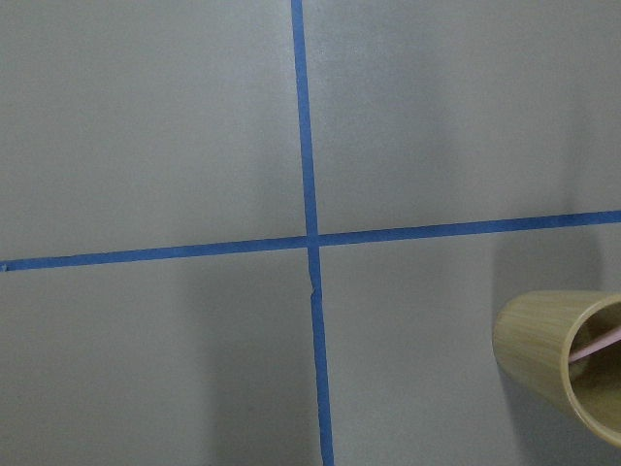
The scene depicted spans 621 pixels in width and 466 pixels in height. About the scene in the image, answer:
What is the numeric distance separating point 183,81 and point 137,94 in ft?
0.152

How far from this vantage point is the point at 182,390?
0.391 metres

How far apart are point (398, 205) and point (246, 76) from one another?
0.596 feet

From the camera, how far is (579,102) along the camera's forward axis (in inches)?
15.00

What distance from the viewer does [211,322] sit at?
0.394m

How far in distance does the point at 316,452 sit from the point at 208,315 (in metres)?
0.148

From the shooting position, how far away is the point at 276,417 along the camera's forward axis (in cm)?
38.1

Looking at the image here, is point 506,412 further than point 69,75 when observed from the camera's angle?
No

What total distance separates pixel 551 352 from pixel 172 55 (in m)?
0.392

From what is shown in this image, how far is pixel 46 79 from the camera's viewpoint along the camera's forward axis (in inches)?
16.97

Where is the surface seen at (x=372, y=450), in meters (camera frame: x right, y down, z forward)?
(0.050, 0.182, 0.371)

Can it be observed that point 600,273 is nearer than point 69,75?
Yes

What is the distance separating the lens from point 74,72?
0.429 m

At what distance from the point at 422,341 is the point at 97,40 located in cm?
40.9

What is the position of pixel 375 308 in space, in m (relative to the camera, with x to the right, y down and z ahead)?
(0.054, 0.065, 0.382)

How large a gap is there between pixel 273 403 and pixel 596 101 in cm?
37.6

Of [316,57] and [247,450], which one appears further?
[316,57]

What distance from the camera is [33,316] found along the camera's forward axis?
41.1 cm

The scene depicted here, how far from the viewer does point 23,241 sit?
41.8 cm

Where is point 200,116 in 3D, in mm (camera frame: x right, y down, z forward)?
(-102, -106, 412)

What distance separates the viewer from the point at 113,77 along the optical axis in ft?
1.392
